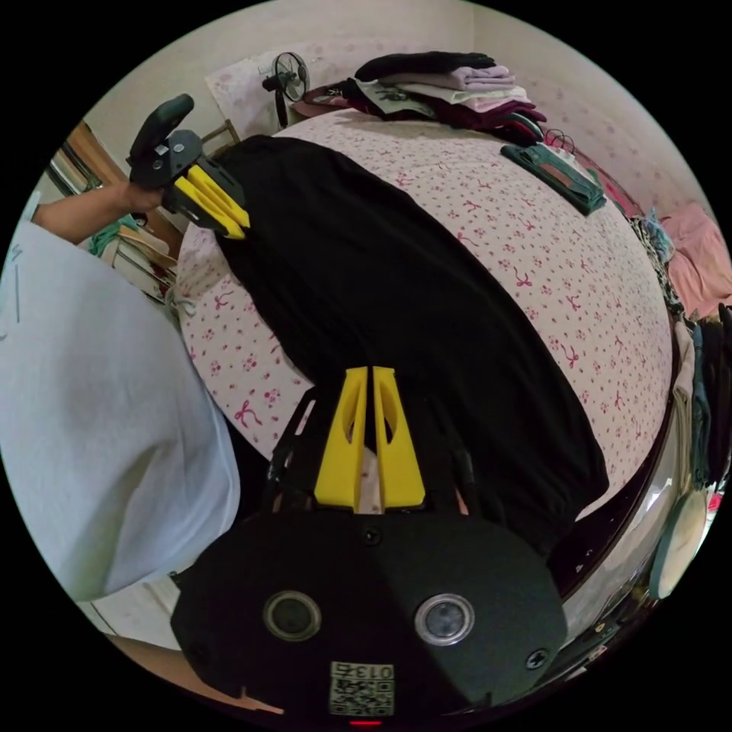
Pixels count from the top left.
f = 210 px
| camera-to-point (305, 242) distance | 230 mm |
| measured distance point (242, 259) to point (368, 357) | 219 mm |
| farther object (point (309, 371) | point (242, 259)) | point (242, 259) |
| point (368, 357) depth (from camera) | 198 mm |
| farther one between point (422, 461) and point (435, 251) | point (435, 251) |
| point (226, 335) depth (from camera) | 220 mm |
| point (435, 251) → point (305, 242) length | 157 mm |
